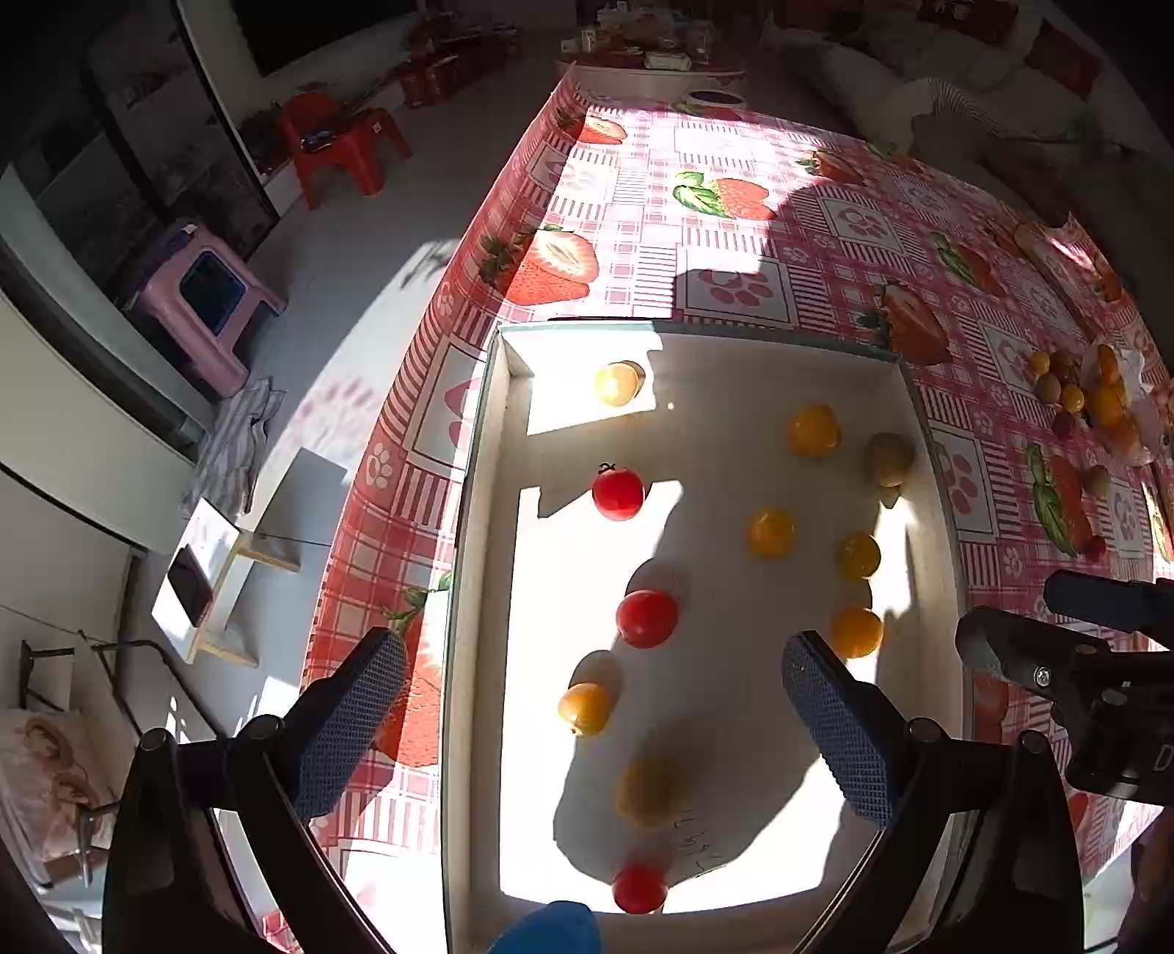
### In pixel coordinates, is x of the red cherry tomato at <646, 614> minus x of the small orange fruit at <858, 630> negative or positive?
(A) negative
(B) positive
A

### Is this statement true or false: the red cherry tomato at <646, 614> is not to the right of the small orange fruit at <858, 630>?
(A) true
(B) false
A

